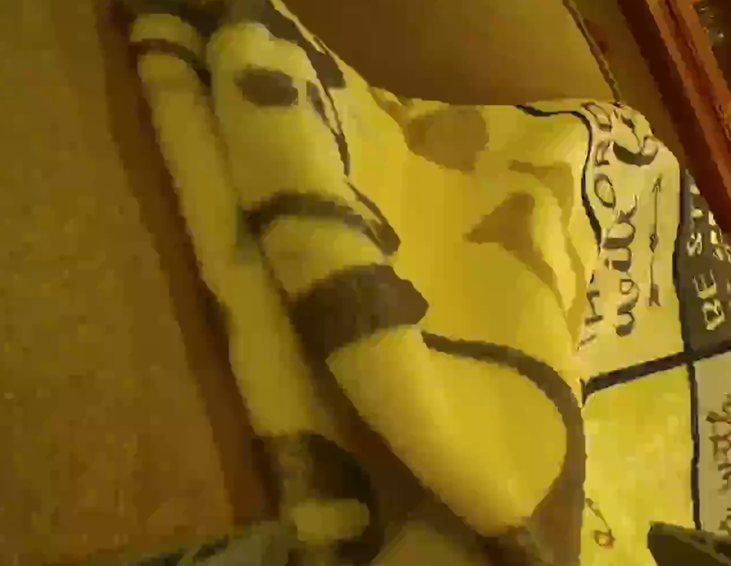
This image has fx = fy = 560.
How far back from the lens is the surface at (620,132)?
Around 0.394 m.
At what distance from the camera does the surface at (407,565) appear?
Around 0.123 m.
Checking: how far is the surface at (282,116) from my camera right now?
Around 0.157 m.
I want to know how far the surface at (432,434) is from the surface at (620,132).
Around 0.349 m.
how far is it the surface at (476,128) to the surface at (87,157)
Around 0.224 m.
